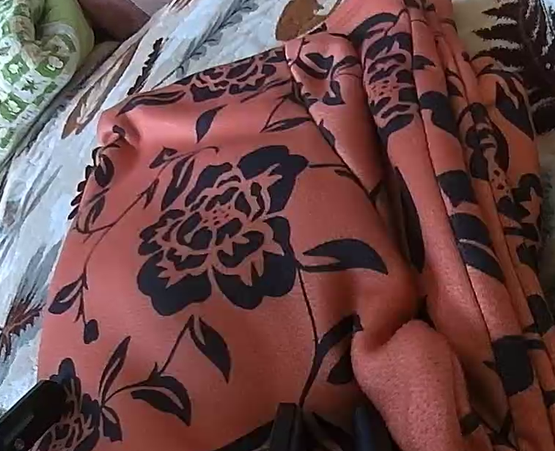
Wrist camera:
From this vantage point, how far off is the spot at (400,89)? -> Roughly 14.6 cm
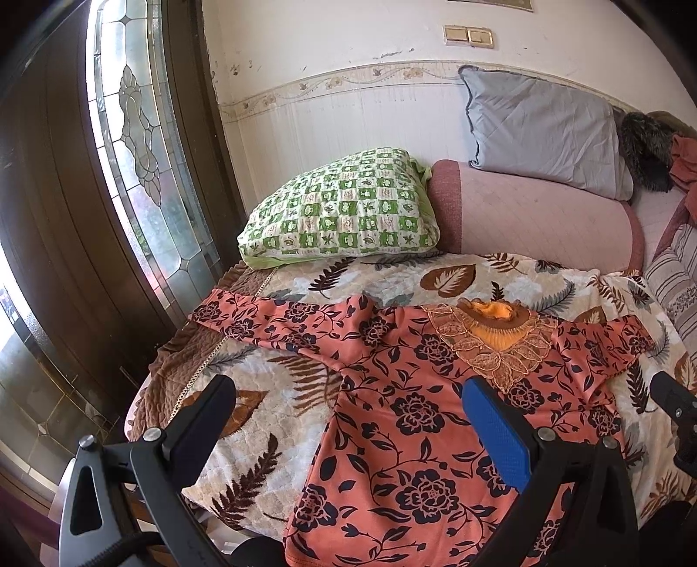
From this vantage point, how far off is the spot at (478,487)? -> Roughly 23.5 cm
